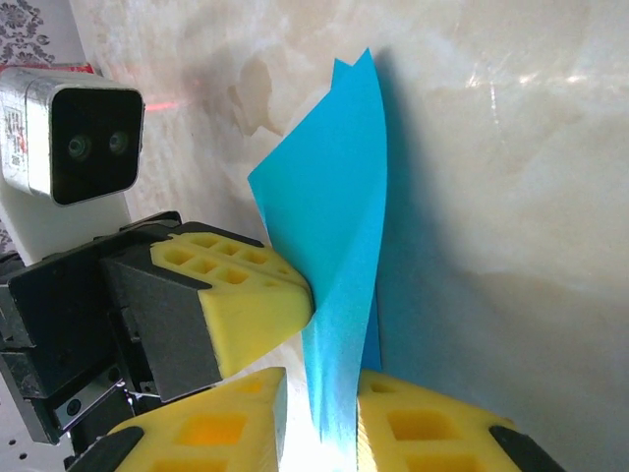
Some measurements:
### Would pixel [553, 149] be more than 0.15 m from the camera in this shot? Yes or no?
no

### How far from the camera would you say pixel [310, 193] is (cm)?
roughly 12.3 cm

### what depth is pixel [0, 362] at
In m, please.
roughly 0.132 m

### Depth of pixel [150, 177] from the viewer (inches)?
roughly 14.7 in

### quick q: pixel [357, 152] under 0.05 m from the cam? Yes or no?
no

